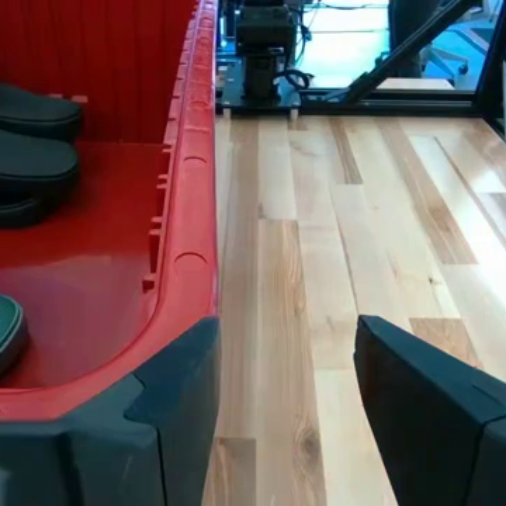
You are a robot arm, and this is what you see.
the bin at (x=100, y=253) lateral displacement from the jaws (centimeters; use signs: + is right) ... -16
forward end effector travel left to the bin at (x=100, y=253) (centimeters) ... 33
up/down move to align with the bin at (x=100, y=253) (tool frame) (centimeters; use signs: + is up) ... -10
